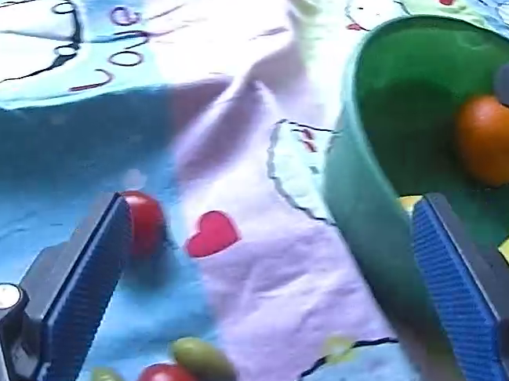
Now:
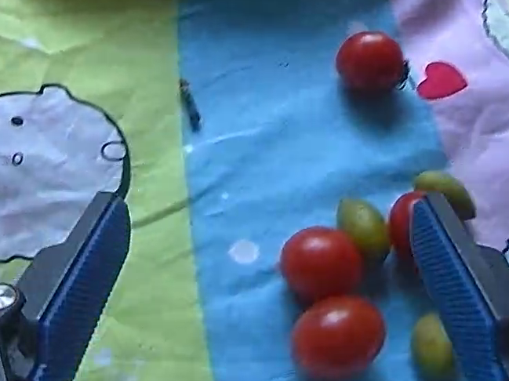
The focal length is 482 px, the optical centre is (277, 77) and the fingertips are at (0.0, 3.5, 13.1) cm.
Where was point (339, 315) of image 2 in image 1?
out of view
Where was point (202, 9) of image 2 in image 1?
out of view
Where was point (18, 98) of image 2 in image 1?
out of view
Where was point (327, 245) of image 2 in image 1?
out of view
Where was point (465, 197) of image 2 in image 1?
[225, 362]
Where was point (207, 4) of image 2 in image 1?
out of view
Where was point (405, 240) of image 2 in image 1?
out of view
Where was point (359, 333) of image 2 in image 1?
out of view
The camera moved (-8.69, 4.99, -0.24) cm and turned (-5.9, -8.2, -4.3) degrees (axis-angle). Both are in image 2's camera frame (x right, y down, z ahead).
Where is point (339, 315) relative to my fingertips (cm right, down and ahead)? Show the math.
In image 1: out of view, so can't triangulate
Depth ≈ 14.1 cm
Right of the camera ≈ 2.0 cm
Down from the camera ≈ 7.7 cm
From the fingertips = (right, down, depth) − fingertips = (2.0, 7.7, 14.1) − (0.0, 3.5, 13.1) = (2.0, 4.2, 1.0) cm
If I closed now, would that point be between the fingertips? no
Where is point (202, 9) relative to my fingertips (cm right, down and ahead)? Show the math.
In image 1: out of view, so can't triangulate
Depth ≈ 23.7 cm
Right of the camera = (x − centre x) × depth ÷ focal length = (202 − 277) × 23.7 ÷ 482 = -3.7 cm
Down from the camera = (y − centre y) × depth ÷ focal length = (9 − 77) × 23.7 ÷ 482 = -3.3 cm
From the fingertips = (right, down, depth) − fingertips = (-3.7, -3.3, 23.7) − (0.0, 3.5, 13.1) = (-3.7, -6.8, 10.6) cm
If I closed now, would that point be between the fingertips? no
